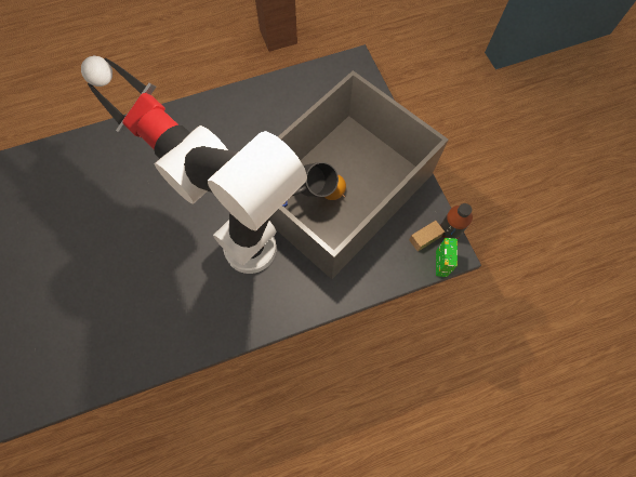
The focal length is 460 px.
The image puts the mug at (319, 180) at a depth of 114 centimeters.
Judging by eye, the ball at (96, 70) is 87 centimeters from the camera.
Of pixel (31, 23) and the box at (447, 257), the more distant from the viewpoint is pixel (31, 23).
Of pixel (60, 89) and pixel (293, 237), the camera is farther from pixel (60, 89).
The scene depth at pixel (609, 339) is 176 centimeters.
